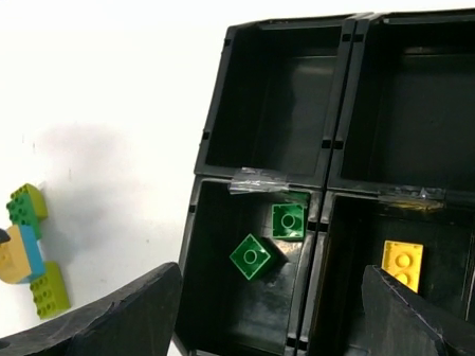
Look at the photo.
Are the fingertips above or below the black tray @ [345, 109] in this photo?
below

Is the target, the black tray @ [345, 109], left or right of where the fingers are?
right

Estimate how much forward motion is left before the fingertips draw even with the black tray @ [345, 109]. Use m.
0.190 m

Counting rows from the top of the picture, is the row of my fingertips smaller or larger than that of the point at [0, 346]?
smaller

